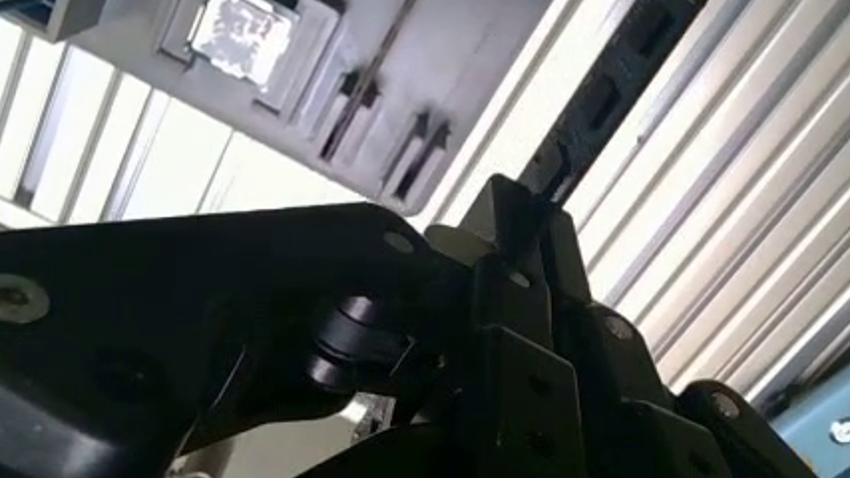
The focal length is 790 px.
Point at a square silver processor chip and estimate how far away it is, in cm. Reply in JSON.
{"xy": [243, 28], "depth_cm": 31.8}
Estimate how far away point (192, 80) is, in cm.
33.7
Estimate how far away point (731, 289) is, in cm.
39.7
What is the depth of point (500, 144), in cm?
36.0
